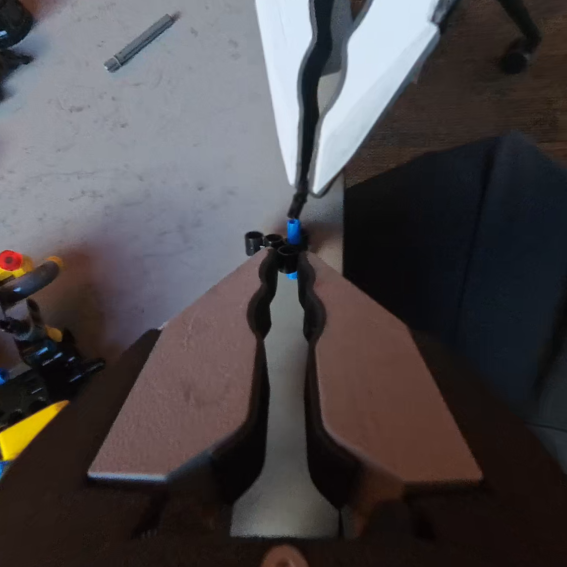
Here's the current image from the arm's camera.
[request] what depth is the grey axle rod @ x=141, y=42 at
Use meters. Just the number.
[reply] 0.210
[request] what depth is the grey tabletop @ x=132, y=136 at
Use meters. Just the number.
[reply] 0.198
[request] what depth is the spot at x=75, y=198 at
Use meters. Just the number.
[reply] 0.191
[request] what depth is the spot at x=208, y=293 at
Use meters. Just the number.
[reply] 0.108
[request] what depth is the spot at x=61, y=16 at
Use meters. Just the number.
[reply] 0.230
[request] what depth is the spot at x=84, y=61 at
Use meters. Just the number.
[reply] 0.217
